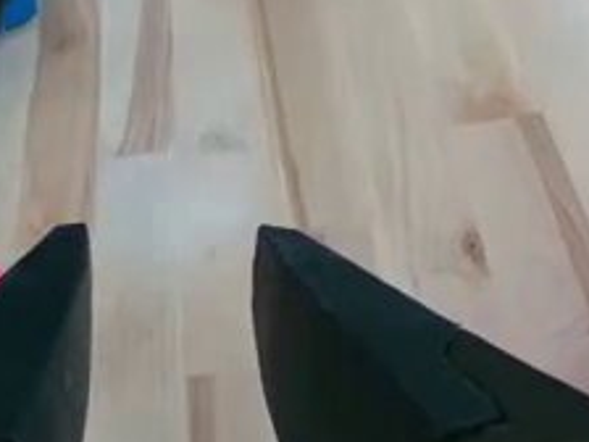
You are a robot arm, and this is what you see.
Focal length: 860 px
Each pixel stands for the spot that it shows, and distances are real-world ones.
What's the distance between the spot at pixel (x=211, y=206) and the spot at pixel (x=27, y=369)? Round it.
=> approx 14 in
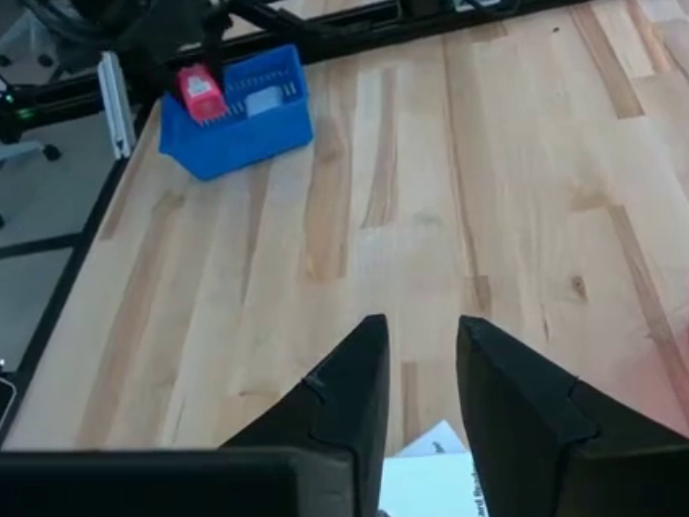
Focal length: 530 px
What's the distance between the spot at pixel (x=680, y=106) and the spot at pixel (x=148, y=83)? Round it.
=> approx 23 in
